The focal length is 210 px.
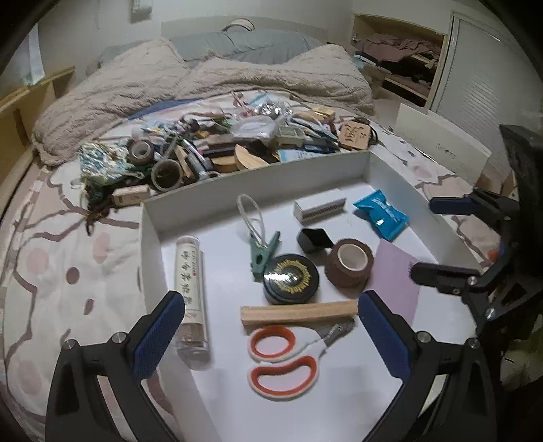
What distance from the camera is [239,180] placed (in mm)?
220

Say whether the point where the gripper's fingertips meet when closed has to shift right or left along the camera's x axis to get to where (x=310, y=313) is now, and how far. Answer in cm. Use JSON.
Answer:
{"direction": "right", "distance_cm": 3.2}

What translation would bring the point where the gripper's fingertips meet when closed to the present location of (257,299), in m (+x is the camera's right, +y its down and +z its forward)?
(-0.010, 0.024, 0.049)

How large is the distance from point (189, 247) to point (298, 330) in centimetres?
12.1

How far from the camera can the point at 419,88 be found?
0.87 metres

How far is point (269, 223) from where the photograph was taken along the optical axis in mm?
234

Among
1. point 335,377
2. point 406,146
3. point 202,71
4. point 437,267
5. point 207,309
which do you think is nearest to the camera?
point 437,267

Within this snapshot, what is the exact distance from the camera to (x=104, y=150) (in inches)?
9.67

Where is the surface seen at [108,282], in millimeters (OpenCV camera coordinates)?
(-171, 52, 170)

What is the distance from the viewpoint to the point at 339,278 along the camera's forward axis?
0.18m

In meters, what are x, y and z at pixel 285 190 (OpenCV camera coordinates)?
(0.020, -0.052, 0.256)

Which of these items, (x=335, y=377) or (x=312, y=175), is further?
(x=312, y=175)

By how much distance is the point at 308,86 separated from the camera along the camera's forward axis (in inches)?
20.55

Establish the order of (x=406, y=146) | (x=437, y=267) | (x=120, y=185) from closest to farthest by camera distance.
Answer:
(x=437, y=267)
(x=120, y=185)
(x=406, y=146)

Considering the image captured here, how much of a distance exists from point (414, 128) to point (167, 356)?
2.288 ft

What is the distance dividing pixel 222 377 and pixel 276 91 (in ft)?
2.17

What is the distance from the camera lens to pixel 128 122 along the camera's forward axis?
0.42 m

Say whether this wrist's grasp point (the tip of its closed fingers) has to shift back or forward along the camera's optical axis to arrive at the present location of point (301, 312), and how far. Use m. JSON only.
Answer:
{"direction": "forward", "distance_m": 0.024}

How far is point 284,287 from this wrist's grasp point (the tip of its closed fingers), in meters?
0.04

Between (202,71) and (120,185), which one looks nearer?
(120,185)

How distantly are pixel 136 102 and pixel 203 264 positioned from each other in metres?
0.63

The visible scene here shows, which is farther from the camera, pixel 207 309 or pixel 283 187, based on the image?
pixel 283 187

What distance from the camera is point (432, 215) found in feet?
0.67

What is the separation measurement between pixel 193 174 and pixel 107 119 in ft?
1.48

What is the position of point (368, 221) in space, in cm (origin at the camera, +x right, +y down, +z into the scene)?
(12.6, -1.5, 24.4)

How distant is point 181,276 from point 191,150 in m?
0.21

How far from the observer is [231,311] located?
0.562 ft
